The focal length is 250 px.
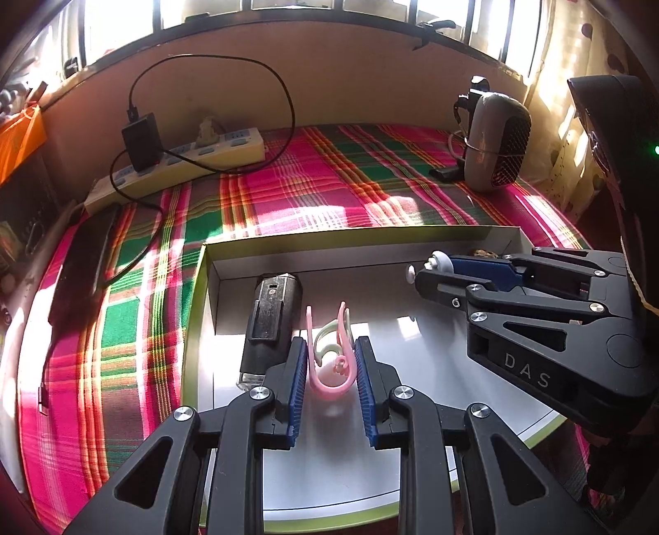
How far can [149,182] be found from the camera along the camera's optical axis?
231 mm

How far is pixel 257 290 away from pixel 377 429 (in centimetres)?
9.8

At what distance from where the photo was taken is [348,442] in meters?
0.108

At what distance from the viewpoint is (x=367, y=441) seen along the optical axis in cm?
10.8

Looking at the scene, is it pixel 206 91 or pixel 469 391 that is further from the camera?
pixel 206 91

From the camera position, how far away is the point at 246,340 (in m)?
0.117

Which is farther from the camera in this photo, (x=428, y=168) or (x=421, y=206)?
(x=428, y=168)

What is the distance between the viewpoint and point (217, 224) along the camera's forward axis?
0.202 meters

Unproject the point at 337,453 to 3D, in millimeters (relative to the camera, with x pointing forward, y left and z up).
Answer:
(104, -4, -85)

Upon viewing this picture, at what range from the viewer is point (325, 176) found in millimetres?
259

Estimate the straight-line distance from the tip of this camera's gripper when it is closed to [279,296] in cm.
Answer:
3.7

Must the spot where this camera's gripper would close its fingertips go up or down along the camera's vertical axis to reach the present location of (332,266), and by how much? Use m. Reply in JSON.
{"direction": "up", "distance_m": 0.044}

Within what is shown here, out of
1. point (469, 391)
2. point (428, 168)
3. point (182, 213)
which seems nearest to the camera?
point (469, 391)

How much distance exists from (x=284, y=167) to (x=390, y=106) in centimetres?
27.7

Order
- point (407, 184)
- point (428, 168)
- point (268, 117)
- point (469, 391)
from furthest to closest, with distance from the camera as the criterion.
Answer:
point (268, 117)
point (428, 168)
point (407, 184)
point (469, 391)

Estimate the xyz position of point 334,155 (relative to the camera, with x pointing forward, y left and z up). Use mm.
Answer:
(299, -7, 160)

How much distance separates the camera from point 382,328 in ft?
0.487

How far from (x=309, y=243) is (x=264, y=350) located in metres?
0.070

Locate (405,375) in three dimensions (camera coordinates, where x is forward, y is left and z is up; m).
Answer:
(0.131, -0.043, -0.054)

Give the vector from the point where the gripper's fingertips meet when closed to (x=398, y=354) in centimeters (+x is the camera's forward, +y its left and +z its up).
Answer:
(0.8, -4.0, -0.8)

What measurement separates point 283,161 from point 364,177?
0.100m

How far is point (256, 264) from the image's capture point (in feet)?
0.514

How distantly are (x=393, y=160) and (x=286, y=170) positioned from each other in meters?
0.141

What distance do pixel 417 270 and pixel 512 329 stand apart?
4.05 inches

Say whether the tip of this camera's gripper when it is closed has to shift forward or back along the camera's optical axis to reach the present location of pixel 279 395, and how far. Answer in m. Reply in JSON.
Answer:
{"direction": "back", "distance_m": 0.054}

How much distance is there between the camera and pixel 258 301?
5.12 inches

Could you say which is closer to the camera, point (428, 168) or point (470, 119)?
point (470, 119)
